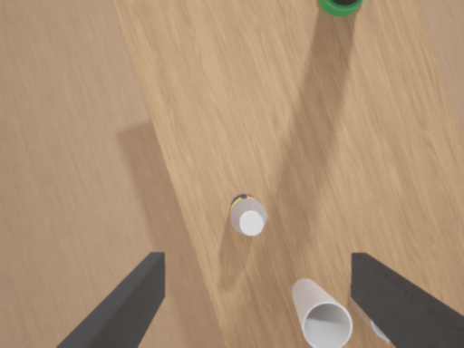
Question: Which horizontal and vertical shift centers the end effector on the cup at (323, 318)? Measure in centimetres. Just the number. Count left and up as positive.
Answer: (-14.3, -21.4)

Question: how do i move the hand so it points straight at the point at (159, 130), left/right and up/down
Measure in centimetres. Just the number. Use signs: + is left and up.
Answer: (15.3, 11.9)

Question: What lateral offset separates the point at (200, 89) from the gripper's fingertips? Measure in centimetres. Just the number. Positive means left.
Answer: 7.5

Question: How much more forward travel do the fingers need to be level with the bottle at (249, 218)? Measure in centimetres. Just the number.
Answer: 20.8

